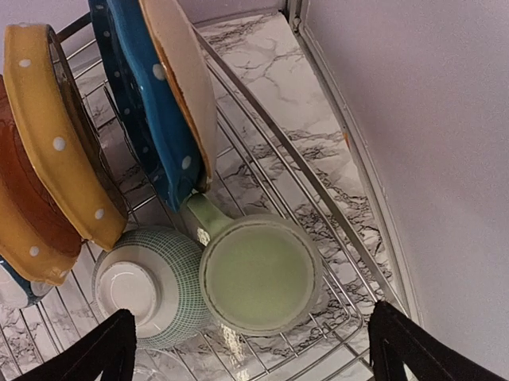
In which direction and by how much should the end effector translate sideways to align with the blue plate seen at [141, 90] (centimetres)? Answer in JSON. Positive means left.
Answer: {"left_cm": 4.7}
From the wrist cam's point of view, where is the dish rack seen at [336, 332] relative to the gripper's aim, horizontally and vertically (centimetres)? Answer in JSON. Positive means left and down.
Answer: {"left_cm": -8.6, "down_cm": 14.0}
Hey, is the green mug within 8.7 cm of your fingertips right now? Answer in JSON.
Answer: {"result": true}
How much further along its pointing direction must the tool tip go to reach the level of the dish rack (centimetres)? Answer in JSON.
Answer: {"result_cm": 8.6}
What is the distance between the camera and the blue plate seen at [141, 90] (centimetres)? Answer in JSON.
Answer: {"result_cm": 10.8}
